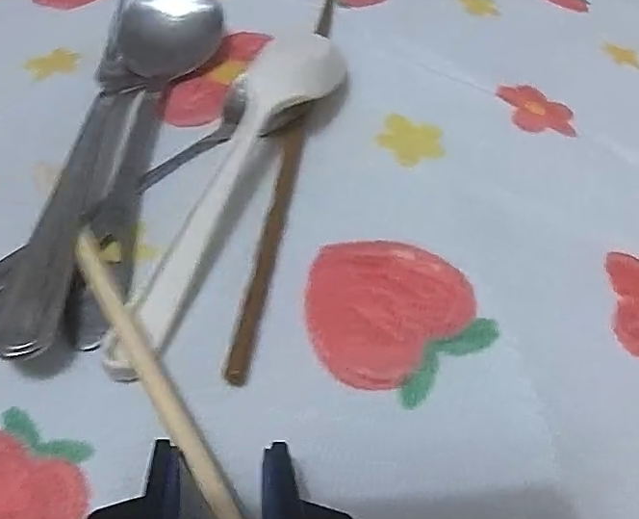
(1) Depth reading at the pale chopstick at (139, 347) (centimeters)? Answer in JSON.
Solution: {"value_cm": 14.0}
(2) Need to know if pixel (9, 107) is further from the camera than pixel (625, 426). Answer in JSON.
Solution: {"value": true}
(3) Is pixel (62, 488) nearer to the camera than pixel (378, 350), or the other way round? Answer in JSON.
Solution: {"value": "pixel (62, 488)"}
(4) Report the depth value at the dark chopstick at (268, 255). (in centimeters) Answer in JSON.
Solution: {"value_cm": 16.6}
